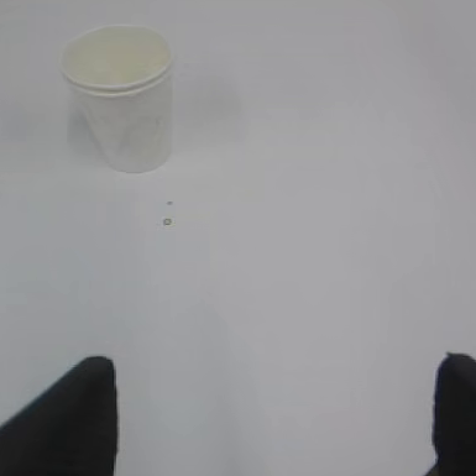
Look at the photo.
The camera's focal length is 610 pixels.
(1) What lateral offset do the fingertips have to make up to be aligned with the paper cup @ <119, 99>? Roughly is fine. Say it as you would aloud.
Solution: Left: one hundred one millimetres
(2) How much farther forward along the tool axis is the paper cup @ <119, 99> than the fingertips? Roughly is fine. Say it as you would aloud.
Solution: Three hundred nine millimetres
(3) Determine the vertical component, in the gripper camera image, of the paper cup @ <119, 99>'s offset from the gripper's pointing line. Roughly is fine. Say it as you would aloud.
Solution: Up: fifteen millimetres
